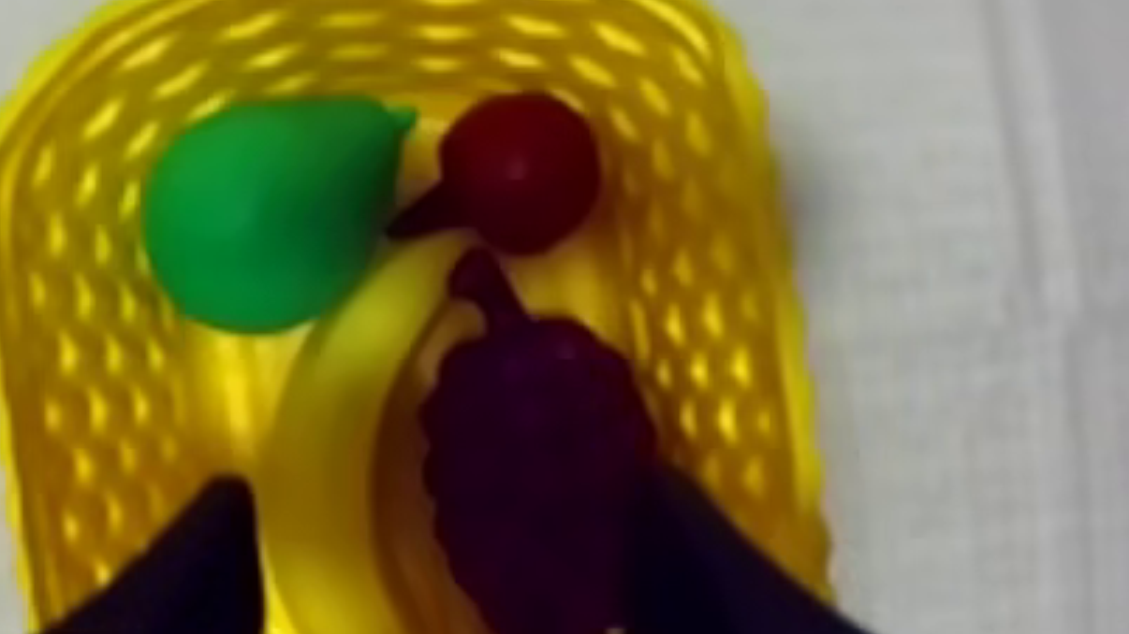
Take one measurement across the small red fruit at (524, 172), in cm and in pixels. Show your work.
True size ≈ 4.4 cm
Edges: (440, 161), (596, 183)
Size in the image = √((596 - 440)² + (183 - 161)²) = 158 px
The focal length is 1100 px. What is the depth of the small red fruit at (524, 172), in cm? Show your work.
Distance = focal length · true size / size in the image = 1100 · 4.4 / 158 = 30.6 cm
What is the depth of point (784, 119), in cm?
34.2
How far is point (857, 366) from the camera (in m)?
0.334
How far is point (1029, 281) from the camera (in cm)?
33.7
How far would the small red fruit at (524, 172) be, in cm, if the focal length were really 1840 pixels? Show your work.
Distance = focal length · true size / size in the image = 1840 · 4.4 / 158 = 51.2 cm
